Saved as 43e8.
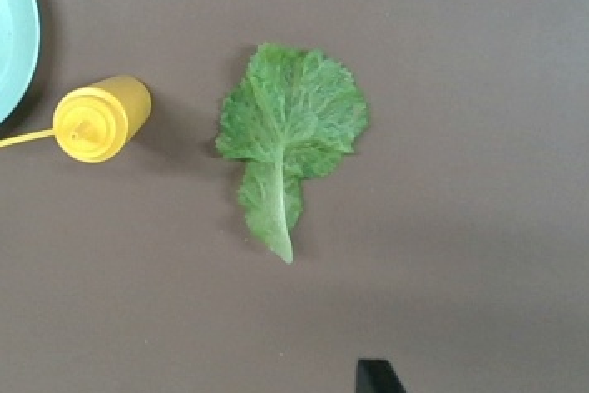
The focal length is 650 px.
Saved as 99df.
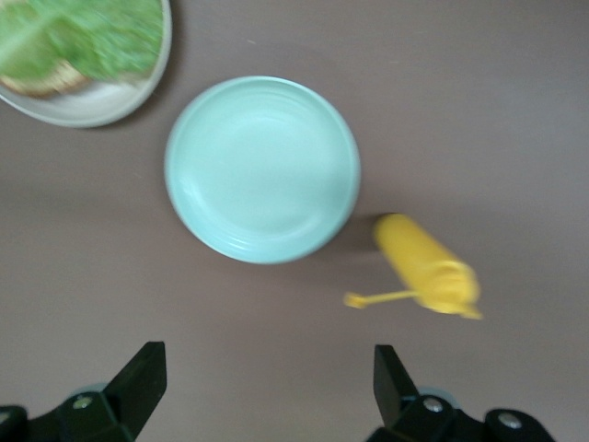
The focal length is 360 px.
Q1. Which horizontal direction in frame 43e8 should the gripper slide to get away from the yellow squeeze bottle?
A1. right

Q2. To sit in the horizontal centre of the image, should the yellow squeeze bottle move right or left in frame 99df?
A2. left

